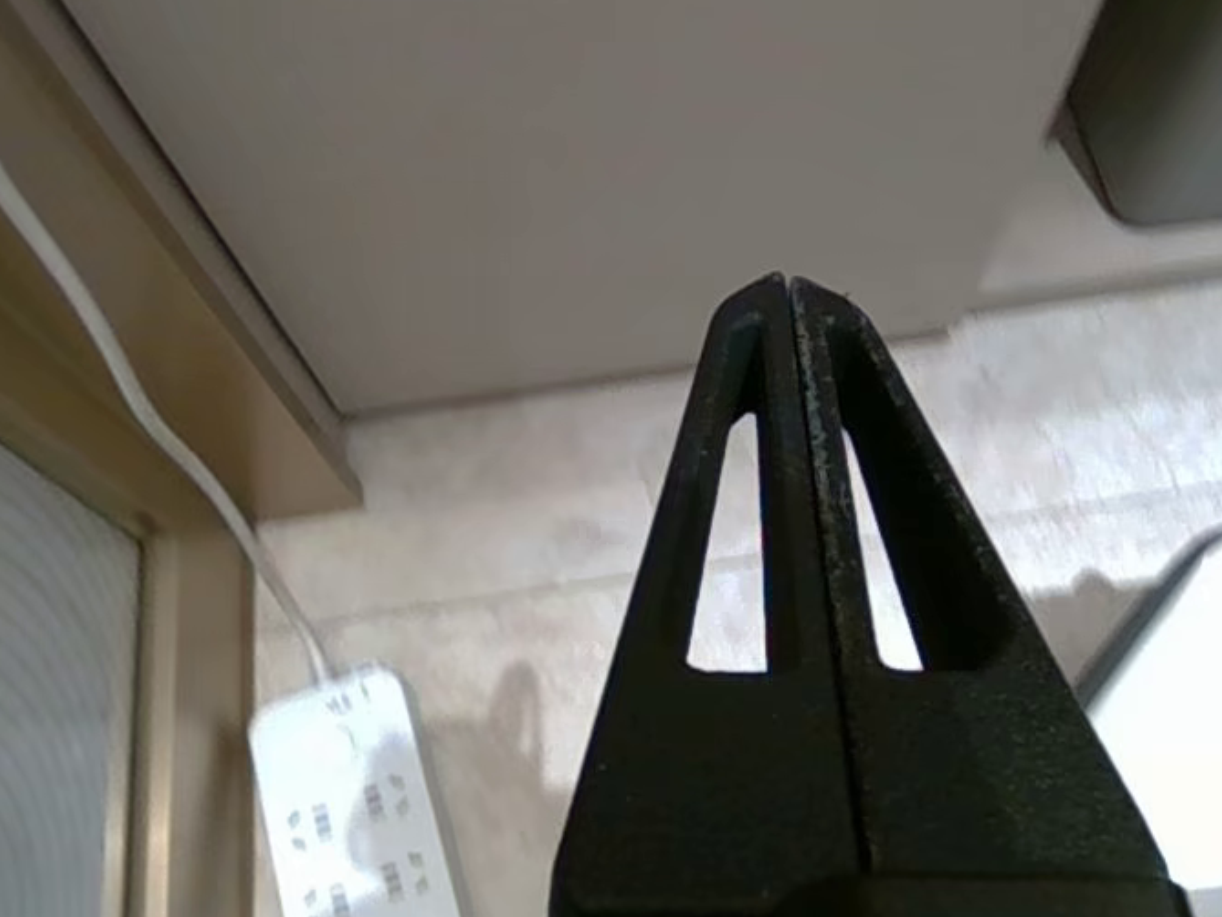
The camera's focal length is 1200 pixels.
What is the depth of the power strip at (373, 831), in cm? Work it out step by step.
Real span: about 9.5 cm
Opposite edges: (271, 854), (437, 817)
Apparent span = sqrt((437 - 271)^2 + (854 - 817)^2) = 170 px
Depth = focal length * real span / apparent span = 1200 * 9.5 / 170 = 67.1 cm
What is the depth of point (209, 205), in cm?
54.4
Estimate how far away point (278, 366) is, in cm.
65.0
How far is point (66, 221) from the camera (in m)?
0.457
